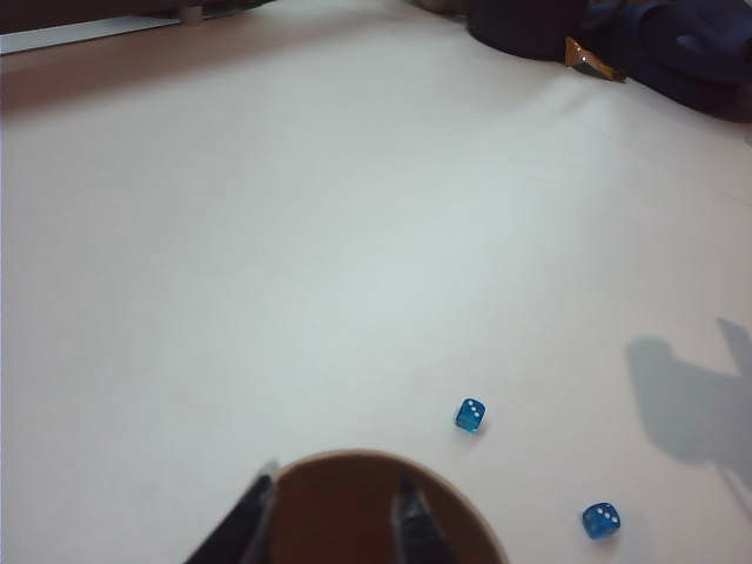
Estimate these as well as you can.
**Question:** Say whether the arm needs to shift left or right to align with the blue die at 602,522.
**Answer:** right

**Question:** Given the wrist camera frame, should the end effector be moved up or down to point directly at the blue die at 602,522?
**Answer:** down

**Question:** what is distance of the blue die at 602,522 to the camera
Measure in centimetres. Roughly is fine. Say it as you would aloud.
**Answer:** twenty-four centimetres

